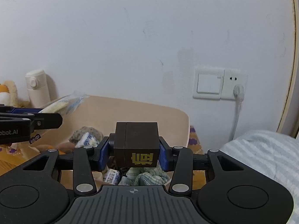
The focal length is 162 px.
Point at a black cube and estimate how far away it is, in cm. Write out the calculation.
Position in the image: (136, 143)
Opposite edges: (113, 145), (159, 145)
Apparent size = 159 − 113 = 46 px
Actual size ≈ 3.2 cm
Depth = focal length × actual size ÷ apparent size = 162 × 3.2 ÷ 46 = 11.3 cm
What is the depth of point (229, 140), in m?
0.481
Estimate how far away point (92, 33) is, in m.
0.406
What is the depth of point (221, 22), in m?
0.362
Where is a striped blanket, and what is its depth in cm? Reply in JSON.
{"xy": [265, 159], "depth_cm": 25.9}
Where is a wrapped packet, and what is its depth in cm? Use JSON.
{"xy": [89, 138], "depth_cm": 33.7}
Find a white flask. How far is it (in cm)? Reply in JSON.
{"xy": [37, 89], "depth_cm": 40.8}
